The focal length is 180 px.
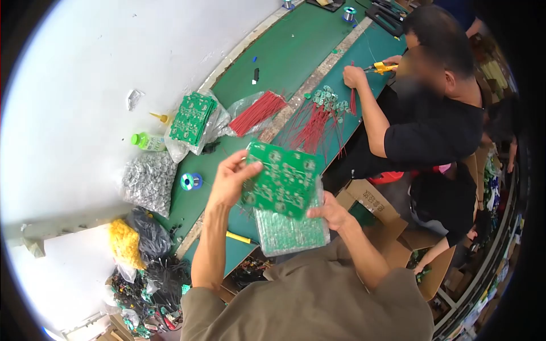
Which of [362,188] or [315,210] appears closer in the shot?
[315,210]

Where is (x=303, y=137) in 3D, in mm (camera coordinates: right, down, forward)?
(133, -122, 564)

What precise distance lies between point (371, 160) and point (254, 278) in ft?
3.586

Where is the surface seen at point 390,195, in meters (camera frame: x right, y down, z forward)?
(1.049, 0.177, 1.156)

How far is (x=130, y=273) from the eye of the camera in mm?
665

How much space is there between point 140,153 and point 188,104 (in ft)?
0.938

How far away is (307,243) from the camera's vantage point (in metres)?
0.368

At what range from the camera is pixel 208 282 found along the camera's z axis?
1.035ft

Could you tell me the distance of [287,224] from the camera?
0.383 meters

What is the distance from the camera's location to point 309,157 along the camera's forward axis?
322 mm

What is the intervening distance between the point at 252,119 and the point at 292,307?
557 mm

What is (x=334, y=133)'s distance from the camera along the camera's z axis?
54.2 centimetres

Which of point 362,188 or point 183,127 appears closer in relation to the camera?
point 183,127

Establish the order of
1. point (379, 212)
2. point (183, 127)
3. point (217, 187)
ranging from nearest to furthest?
1. point (217, 187)
2. point (183, 127)
3. point (379, 212)

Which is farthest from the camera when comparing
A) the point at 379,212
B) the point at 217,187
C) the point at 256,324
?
the point at 379,212

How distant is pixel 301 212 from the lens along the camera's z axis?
368mm

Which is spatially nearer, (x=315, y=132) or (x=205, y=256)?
(x=205, y=256)

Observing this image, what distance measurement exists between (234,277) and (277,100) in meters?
1.210

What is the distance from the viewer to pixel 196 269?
1.072 ft

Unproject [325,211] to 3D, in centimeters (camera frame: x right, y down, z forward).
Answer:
(13.1, 7.8, 34.5)

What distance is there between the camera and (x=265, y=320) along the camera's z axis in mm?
207

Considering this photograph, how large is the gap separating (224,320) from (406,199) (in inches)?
59.55

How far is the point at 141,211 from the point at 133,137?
1.300 feet
